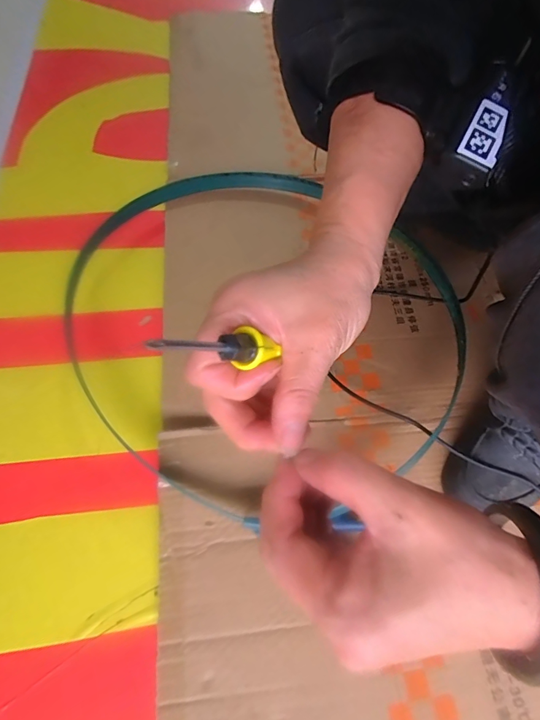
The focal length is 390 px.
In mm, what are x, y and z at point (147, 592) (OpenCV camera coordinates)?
(-122, 232, 391)

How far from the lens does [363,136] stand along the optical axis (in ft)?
0.73

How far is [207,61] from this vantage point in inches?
32.90

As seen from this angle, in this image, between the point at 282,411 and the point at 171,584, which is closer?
the point at 282,411

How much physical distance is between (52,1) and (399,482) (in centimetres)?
129.6

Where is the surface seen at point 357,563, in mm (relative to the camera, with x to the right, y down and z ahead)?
(34, 80, 153)

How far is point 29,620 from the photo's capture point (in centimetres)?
37.5

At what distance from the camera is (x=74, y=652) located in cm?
36.7

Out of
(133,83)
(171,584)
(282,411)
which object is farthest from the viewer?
(133,83)

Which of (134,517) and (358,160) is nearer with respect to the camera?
(358,160)

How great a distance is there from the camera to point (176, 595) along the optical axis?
1.262 feet

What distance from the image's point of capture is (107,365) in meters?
0.49

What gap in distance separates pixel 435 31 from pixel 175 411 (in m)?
0.41

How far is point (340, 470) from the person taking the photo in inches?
6.63

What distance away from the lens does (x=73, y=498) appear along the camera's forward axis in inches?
16.93

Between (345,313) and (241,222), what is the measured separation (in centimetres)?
47.6

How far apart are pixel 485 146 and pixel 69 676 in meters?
0.54

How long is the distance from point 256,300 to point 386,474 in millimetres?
96

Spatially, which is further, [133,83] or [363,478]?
[133,83]

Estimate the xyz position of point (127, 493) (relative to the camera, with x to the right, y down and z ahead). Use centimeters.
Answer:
(-15.7, 14.7, 43.1)

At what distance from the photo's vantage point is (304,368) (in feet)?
0.61

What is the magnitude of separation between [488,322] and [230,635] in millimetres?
457

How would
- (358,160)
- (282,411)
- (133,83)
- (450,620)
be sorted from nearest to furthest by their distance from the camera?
(450,620)
(282,411)
(358,160)
(133,83)
